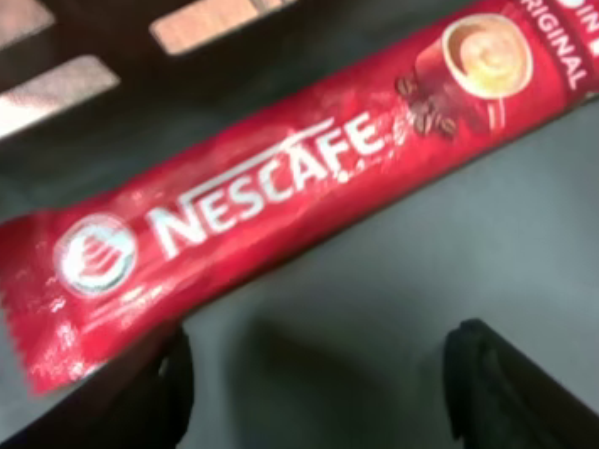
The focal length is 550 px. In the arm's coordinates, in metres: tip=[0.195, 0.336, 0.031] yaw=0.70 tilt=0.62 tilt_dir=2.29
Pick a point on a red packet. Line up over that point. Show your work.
Red packet: at (115, 262)
Spot straight below the gripper: (321, 334)
Offset right in the image ≈ -0.039 m
Offset up in the image ≈ 0.014 m
Image right, in the arm's axes = (cos(yaw), sin(yaw)) = (cos(0.70), sin(0.70)) = (0.765, 0.644)
Image up, in the arm's axes = (-sin(yaw), cos(yaw)) = (-0.644, 0.765)
Move = offset right · image right + offset up · image up = -0.039 · (0.765, 0.644) + 0.014 · (-0.644, 0.765) = (-0.039, -0.014) m
Goal = tip + move = (0.195, 0.336) + (-0.039, -0.014) = (0.156, 0.322) m
Length of the move = √((-0.039)² + (-0.014)²) = 0.041 m
Lined up before the move (within 0.02 m)? 0.041 ≥ 0.02, so no
